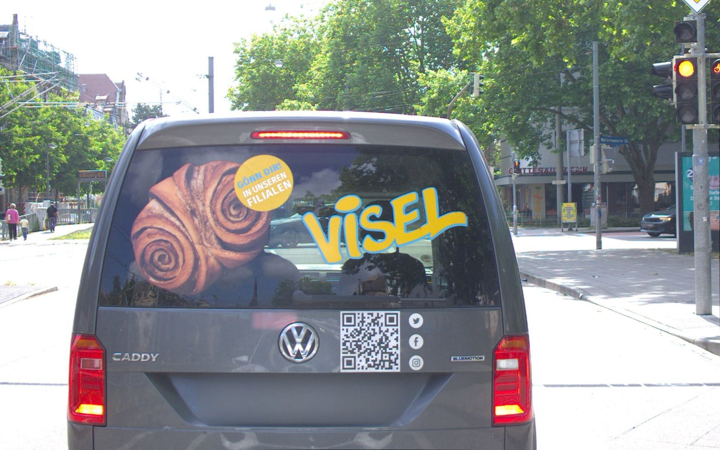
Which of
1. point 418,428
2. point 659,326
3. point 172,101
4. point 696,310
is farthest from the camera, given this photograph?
point 172,101

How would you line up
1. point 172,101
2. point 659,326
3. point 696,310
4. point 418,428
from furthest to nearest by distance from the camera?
point 172,101
point 696,310
point 659,326
point 418,428

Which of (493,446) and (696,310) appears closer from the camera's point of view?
(493,446)

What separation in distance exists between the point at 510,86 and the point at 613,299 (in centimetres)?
5307

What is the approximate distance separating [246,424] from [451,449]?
70 cm

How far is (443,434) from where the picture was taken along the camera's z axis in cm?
422

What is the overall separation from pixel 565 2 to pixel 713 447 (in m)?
31.7

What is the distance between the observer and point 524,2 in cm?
3517

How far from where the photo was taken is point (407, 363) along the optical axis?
13.8 feet

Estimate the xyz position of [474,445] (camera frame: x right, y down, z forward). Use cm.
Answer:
(38, 73, 422)

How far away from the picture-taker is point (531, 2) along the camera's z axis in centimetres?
3517

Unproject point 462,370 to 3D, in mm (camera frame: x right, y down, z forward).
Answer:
(342, 487, 4199)

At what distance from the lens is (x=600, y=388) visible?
1045cm

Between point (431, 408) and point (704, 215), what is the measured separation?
26.8 meters

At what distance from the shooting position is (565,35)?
38630mm

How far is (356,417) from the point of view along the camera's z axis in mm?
4278

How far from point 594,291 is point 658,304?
2199mm

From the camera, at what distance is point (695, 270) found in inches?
968

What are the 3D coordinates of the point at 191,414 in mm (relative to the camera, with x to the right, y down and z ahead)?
(-544, 630, 4206)

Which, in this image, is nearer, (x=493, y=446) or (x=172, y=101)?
(x=493, y=446)

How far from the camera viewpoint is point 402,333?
4.19m

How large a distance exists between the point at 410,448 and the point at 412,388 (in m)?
0.20

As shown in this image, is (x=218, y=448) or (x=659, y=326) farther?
(x=659, y=326)
